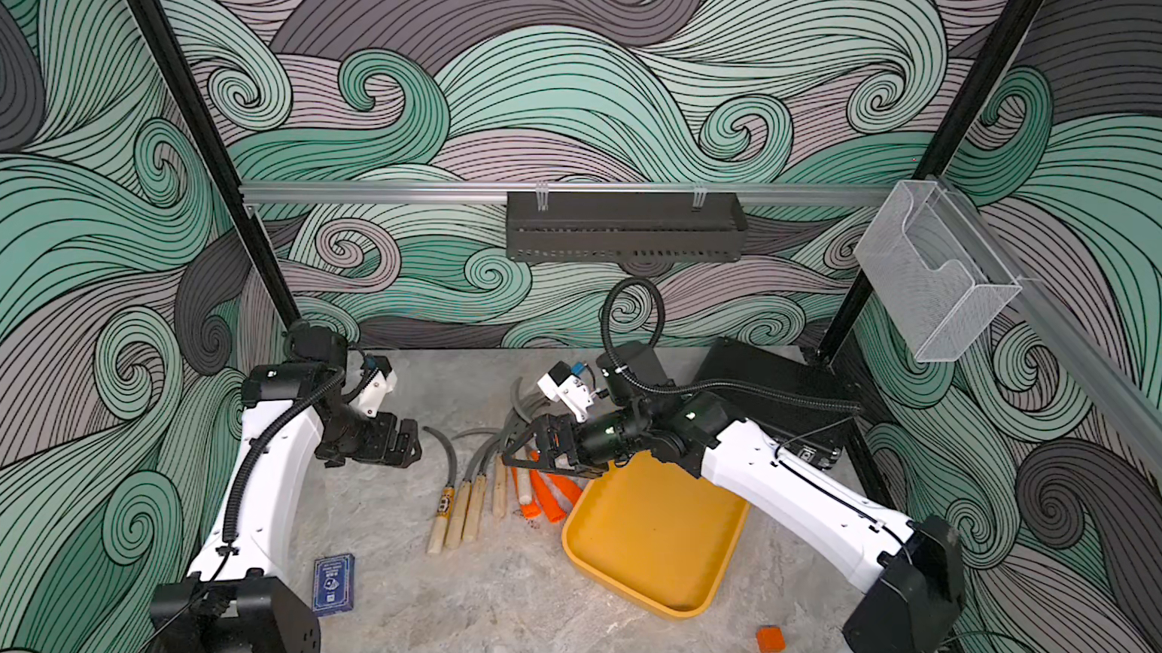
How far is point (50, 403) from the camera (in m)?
0.63
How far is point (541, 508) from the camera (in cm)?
97.2
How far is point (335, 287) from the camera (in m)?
1.15
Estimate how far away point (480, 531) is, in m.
0.95
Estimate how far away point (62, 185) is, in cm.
63.9
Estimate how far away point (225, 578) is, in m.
0.42
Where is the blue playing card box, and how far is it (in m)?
(334, 575), 0.884 m
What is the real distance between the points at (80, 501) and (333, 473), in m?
0.41
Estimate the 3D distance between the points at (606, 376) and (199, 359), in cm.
69.7
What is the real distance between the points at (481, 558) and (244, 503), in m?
0.52
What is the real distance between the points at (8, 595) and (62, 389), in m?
0.23
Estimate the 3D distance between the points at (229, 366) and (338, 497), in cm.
30.6
